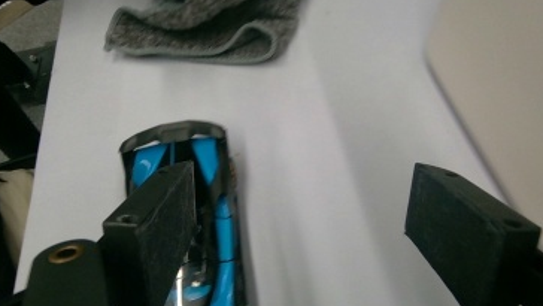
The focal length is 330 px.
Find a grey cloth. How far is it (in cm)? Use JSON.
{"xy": [231, 24], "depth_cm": 27.8}
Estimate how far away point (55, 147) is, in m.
0.24
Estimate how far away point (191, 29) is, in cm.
27.5
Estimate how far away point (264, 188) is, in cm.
21.6
